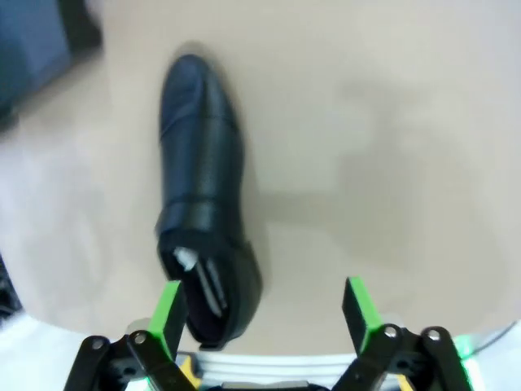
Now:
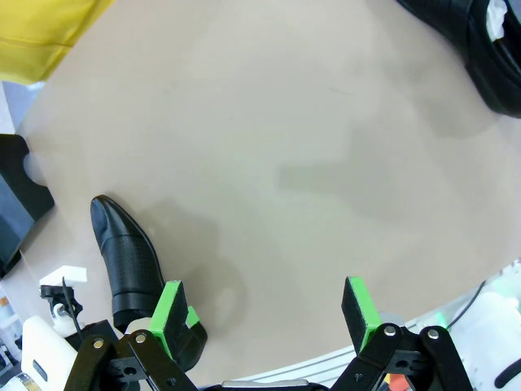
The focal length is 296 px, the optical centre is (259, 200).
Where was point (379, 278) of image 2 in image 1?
[487, 275]
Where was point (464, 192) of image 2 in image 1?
out of view
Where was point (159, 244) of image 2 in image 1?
[252, 152]
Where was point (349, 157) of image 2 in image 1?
[513, 138]
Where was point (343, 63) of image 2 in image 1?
out of view
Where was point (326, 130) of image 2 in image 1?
[503, 101]
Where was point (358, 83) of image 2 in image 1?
out of view
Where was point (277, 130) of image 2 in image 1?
[462, 75]
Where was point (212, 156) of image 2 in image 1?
[381, 67]
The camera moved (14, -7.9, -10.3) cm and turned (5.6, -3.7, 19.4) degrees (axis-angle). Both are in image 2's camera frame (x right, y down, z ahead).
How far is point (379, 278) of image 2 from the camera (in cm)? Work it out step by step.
In image 1: (487, 275)
Lens distortion: too large to triangulate
Estimated depth: about 33.3 cm
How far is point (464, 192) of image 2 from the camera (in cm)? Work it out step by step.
In image 1: out of view, so can't triangulate
Estimated depth: about 28.4 cm
